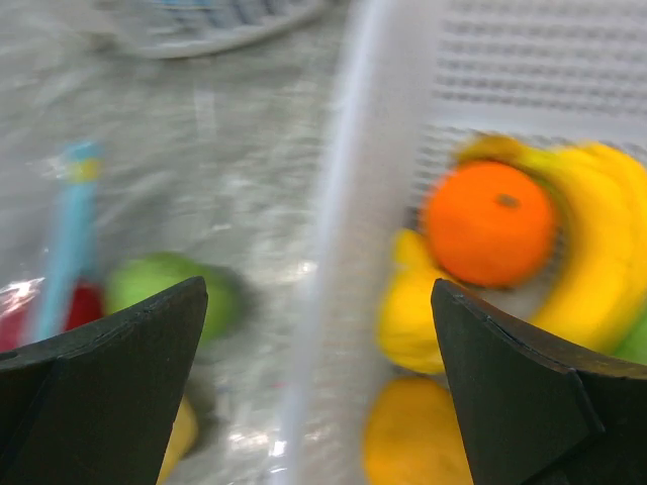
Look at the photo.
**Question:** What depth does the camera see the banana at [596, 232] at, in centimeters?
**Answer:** About 21.2 cm

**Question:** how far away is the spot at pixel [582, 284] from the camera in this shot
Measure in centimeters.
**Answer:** About 20.9 cm

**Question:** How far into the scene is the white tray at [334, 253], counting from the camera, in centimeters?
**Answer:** About 20.0 cm

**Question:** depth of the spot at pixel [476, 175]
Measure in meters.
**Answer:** About 0.235 m

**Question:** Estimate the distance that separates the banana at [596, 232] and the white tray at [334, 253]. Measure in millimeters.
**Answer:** About 143 mm

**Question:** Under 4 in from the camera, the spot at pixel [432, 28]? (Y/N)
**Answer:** N

